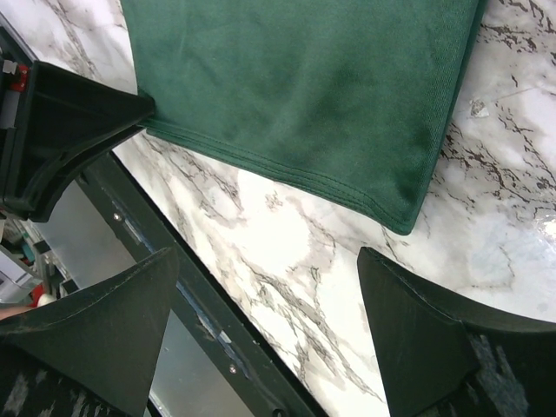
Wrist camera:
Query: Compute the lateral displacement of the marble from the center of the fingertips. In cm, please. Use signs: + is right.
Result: 0.7
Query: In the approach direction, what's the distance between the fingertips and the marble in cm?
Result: 6.7
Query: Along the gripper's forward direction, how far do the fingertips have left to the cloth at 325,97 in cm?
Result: 8.3
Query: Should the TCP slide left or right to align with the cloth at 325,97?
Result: right
